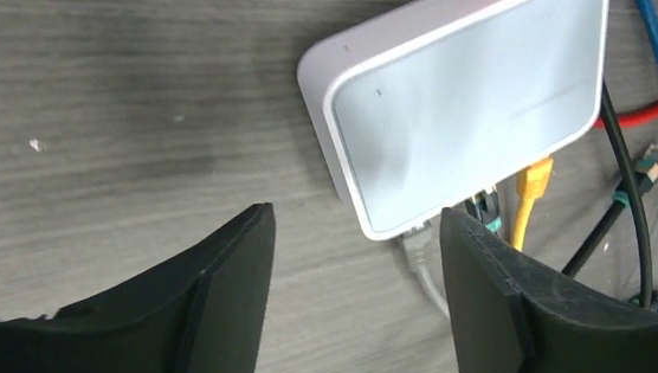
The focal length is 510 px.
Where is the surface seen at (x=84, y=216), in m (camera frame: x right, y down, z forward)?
(-0.070, 0.008, 0.152)

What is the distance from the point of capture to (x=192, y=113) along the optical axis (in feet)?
0.499

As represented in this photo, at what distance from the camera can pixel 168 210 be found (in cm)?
16.3

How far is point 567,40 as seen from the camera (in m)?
0.161

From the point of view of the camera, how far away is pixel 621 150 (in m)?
0.234

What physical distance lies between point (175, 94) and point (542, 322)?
117 millimetres

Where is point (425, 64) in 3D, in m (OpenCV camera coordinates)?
(0.028, -0.036, 0.146)

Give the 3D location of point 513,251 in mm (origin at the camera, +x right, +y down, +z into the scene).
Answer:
(38, 13, 103)

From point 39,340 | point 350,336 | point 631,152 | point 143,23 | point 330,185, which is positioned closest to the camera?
point 39,340

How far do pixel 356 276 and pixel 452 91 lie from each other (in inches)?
3.71

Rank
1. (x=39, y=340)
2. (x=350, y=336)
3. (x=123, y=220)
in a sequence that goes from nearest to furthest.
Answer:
(x=39, y=340), (x=123, y=220), (x=350, y=336)

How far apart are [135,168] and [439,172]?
0.096 meters

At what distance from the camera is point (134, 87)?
0.141 metres

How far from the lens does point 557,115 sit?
0.180m

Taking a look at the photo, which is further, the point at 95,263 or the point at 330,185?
the point at 330,185

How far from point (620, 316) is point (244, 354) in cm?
8.1

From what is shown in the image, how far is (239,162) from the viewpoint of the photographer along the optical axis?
0.167 metres

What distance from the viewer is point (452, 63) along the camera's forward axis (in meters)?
0.149

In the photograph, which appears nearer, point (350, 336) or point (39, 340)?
point (39, 340)

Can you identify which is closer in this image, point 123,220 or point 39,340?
point 39,340

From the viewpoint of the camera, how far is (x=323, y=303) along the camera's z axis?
0.704 feet

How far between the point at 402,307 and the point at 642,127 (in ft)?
0.549

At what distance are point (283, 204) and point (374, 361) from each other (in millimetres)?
109
